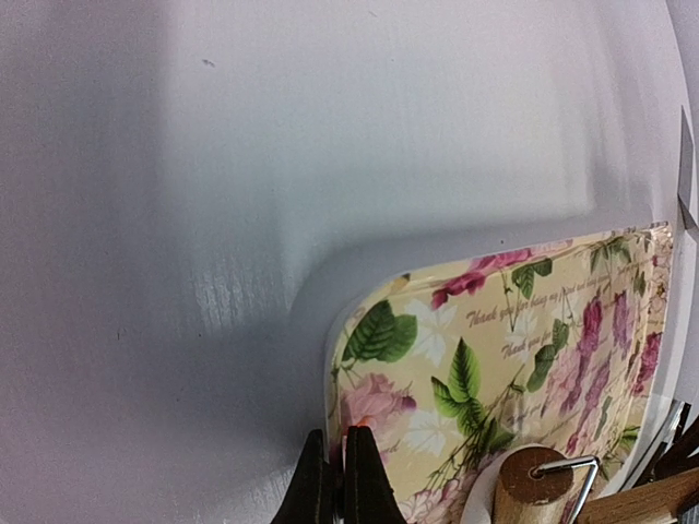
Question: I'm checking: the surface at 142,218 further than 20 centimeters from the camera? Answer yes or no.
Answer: No

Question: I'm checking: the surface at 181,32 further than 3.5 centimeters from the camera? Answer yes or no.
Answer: Yes

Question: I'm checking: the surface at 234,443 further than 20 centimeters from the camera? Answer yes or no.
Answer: No

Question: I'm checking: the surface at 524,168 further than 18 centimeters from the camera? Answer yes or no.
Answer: No

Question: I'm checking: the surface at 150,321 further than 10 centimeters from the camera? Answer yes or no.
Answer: No

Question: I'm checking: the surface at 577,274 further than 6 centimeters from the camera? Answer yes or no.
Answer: Yes

